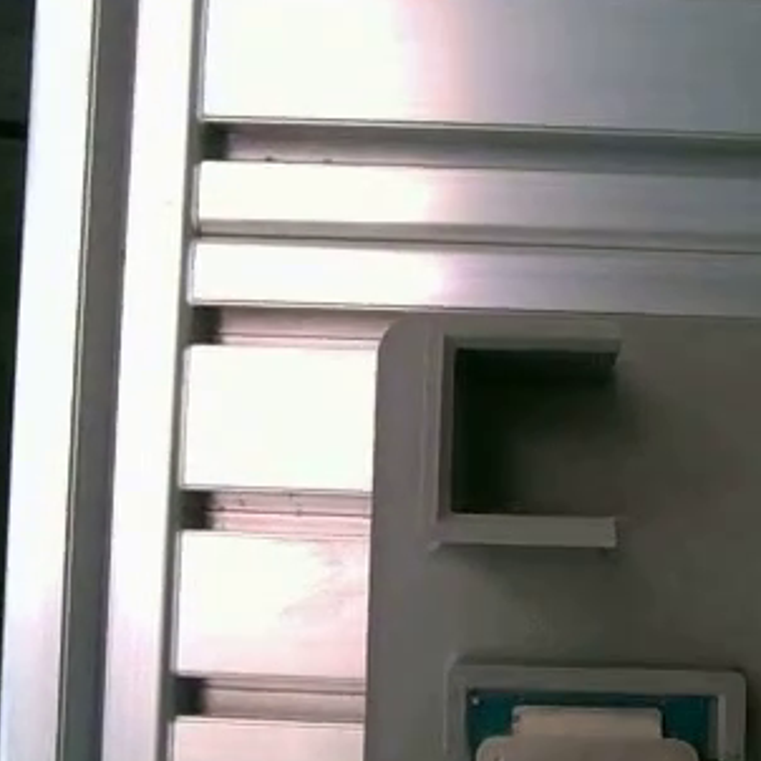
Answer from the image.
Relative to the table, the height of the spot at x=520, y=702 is 1.7 centimeters.
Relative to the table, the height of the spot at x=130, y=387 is 0.0 centimeters.
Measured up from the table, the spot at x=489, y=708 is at 1.7 centimeters.
